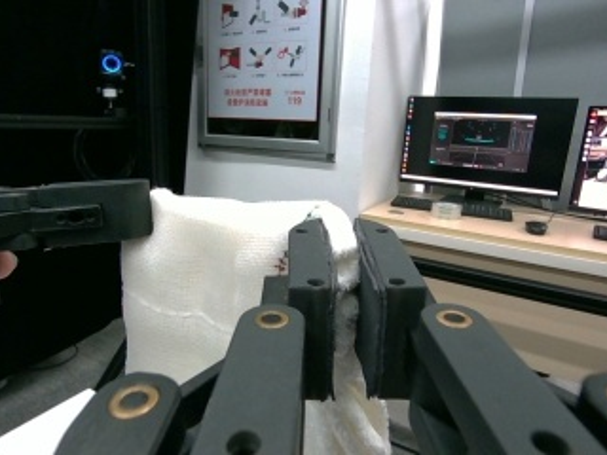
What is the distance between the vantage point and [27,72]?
1.23 metres

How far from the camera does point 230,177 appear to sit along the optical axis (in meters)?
1.71

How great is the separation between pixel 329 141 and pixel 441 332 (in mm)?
1411

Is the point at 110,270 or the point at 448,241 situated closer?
the point at 448,241

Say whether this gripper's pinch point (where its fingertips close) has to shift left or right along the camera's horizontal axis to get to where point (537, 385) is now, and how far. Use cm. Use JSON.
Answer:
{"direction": "right", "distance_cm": 2.2}

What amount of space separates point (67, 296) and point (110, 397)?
1.86 meters

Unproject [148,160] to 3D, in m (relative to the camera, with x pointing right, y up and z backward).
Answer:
(-0.561, 0.245, -1.493)

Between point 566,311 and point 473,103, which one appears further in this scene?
point 473,103

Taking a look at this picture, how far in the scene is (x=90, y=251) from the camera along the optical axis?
5.585 feet

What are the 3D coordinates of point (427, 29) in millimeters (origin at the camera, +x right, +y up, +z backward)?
(543, 866, -1791)

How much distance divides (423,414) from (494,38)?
195.6 cm

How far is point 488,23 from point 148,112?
4.572ft

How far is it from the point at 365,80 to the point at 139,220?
130.0 cm

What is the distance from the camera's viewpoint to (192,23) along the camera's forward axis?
1.47m

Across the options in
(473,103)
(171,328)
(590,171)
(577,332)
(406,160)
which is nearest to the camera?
(171,328)

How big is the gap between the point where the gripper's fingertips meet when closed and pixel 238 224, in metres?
0.06

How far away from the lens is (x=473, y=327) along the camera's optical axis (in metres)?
0.07

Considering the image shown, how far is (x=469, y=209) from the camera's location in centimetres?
151.0

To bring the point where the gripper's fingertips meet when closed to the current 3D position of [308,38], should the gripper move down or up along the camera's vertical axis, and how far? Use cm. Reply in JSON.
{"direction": "up", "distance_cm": 65.5}

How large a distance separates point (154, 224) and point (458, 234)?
1249 mm

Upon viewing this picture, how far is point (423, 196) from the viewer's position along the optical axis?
1800 mm

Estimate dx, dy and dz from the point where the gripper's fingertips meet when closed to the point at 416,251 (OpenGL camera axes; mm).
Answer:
(369, -73, -1269)

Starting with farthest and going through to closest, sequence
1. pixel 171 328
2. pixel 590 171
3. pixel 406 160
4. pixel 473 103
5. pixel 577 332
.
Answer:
pixel 406 160 → pixel 473 103 → pixel 590 171 → pixel 577 332 → pixel 171 328

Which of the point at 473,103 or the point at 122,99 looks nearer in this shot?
the point at 122,99

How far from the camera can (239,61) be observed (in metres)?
1.57

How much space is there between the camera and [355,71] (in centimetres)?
135.9

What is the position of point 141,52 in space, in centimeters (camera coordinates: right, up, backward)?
(-55.7, 60.3, -140.7)
